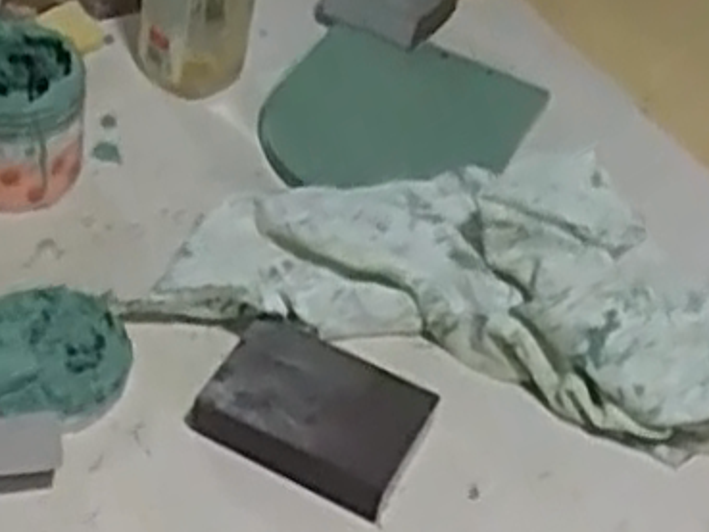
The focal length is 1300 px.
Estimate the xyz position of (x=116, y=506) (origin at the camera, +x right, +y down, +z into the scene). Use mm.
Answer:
(-109, 110, 593)

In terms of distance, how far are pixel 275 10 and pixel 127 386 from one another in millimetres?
388

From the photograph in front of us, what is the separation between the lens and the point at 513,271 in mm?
708

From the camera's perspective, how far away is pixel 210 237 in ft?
2.372

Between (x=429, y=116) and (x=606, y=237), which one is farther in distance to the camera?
(x=429, y=116)

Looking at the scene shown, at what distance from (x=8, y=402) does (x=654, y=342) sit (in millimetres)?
316

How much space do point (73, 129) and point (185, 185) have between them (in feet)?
0.312

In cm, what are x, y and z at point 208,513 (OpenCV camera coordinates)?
(-6.7, 11.4, 60.0)

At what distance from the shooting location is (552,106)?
0.860 metres

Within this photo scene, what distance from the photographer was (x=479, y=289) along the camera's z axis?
69.7 cm

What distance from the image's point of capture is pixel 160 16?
0.765 meters

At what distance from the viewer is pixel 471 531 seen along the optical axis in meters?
0.623

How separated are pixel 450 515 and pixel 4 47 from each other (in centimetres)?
34.2

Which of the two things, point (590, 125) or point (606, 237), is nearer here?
point (606, 237)

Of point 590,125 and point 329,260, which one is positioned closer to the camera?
point 329,260

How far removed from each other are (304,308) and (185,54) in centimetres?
22.1

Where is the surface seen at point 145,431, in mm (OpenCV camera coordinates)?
(-100, 79, 620)

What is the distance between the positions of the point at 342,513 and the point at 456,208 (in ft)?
0.714

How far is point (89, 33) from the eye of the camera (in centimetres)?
80.4

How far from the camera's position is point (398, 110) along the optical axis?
0.840m

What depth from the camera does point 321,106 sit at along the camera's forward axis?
2.701 ft
